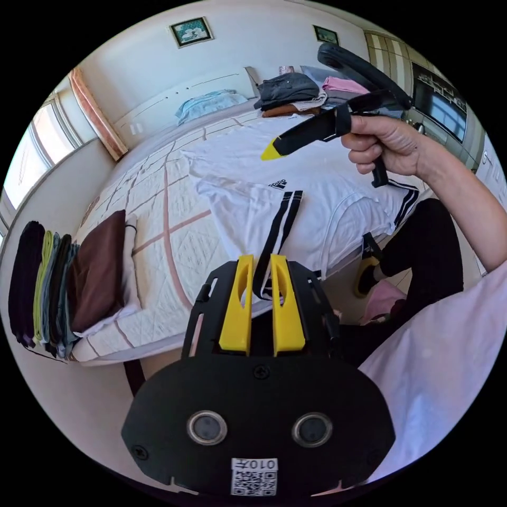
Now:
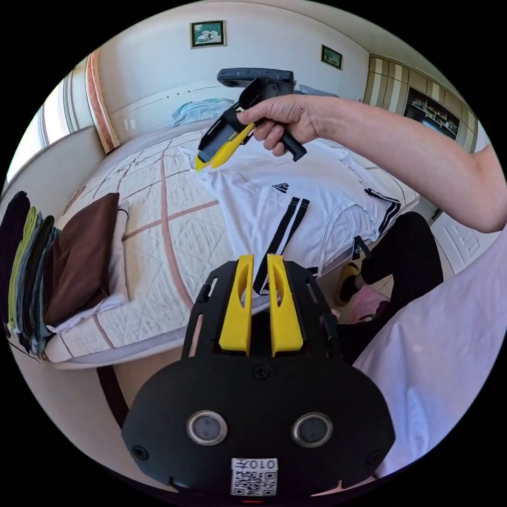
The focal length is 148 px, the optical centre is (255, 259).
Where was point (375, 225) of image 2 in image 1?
[390, 217]
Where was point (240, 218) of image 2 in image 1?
[234, 226]
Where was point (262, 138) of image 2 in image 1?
moved
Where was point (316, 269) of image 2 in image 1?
[319, 272]
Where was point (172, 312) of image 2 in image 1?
[178, 318]
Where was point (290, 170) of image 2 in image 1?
[289, 163]
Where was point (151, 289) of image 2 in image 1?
[159, 299]
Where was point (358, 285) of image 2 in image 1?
[377, 277]
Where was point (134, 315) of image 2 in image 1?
[147, 321]
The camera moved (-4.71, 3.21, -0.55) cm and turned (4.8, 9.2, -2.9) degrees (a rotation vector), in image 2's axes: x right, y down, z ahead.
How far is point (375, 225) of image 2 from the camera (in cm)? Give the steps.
Match in image 1: (390, 217)
Lens distortion: too large to triangulate
Depth ~ 32.3 cm
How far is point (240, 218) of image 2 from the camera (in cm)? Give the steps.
Match in image 1: (234, 226)
Lens distortion: small
Corrected for the turn = (234, 226) rotated by (-4.8, -9.2, 2.9) degrees = (211, 236)
Parallax in x = 211 - 240 = -29 px
Pixels from centre = 211 - 255 = -44 px
Depth = (focal length * move right - pixels from centre * move ahead) / parallax = (148 * (-4.71) - (-44) * (-0.55)) / (-29) = (-697.08 - 24.2) / (-29) = -721.28 / (-29) = 24.9 cm
